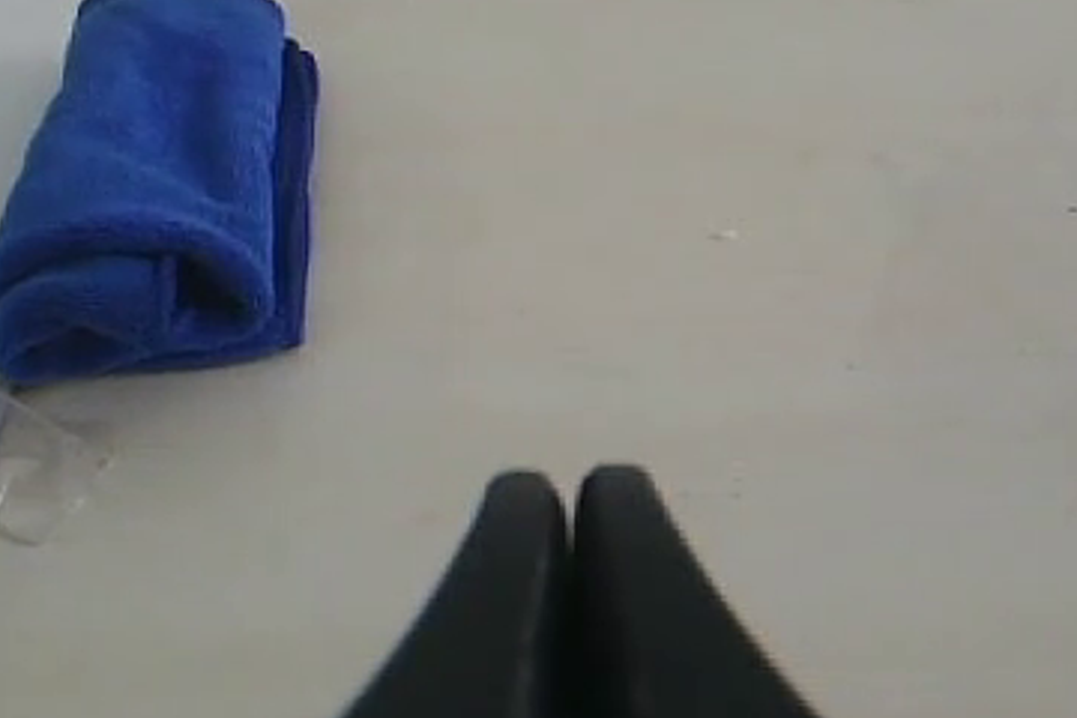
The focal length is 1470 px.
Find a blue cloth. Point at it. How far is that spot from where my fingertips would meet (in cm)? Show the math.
Where the fingertips would meet: at (573, 571), depth ≈ 12.0 cm
Blue cloth: at (154, 228), depth ≈ 35.7 cm
Ahead = object depth - fingertip depth = 35.7 - 12.0 = 23.7 cm
Right of the fingertips ≈ -10.2 cm
Down from the fingertips ≈ -2.0 cm
Straight-line distance = √(ahead² + right² + down²) = √(23.7² + (-10.2)² + (-2.0)²) = 25.9 cm
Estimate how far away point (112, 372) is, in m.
0.378
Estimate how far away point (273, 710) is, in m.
0.299
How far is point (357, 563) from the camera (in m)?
0.329
